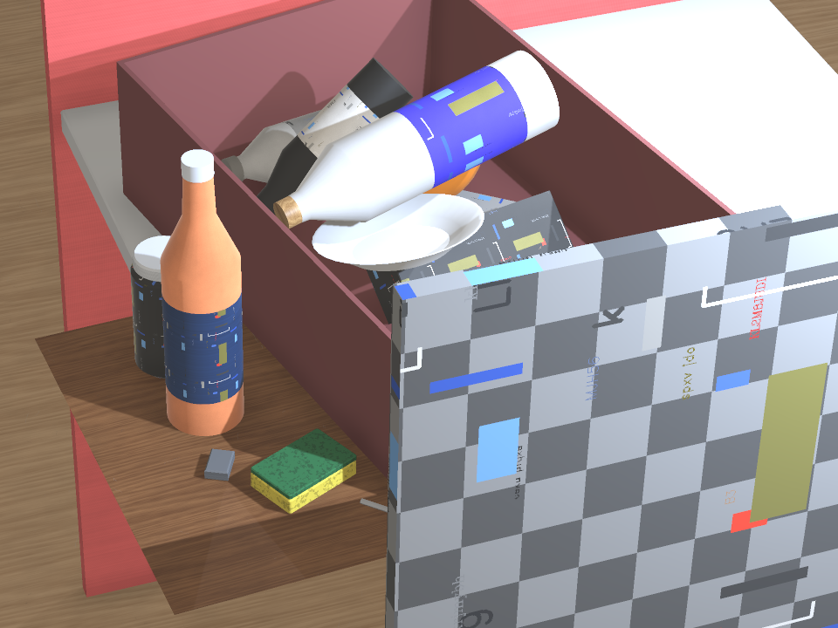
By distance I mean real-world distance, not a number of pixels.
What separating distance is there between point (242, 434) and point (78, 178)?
0.628 m

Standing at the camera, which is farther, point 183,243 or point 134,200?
point 134,200

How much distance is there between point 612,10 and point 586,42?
79 millimetres

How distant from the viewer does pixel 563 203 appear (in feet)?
9.523

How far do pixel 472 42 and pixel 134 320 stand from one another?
0.562m

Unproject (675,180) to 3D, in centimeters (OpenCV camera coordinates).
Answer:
(25.9, -13.5, 269.4)

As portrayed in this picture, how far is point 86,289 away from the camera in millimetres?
3219

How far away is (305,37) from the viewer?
2941 millimetres

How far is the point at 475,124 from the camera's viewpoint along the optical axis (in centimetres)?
270.4

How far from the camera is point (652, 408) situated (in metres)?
2.050

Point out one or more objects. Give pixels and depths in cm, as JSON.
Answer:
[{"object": "bottle", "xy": [425, 143], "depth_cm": 268.4}]

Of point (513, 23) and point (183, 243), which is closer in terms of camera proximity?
point (183, 243)

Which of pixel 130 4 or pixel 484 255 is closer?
pixel 484 255

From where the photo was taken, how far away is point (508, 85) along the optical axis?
8.935 ft

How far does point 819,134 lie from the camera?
10.018ft

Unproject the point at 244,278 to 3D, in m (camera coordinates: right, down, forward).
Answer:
(-0.177, -0.036, 2.706)

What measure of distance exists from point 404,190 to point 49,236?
5.167 ft

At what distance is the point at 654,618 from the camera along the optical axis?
7.203 ft
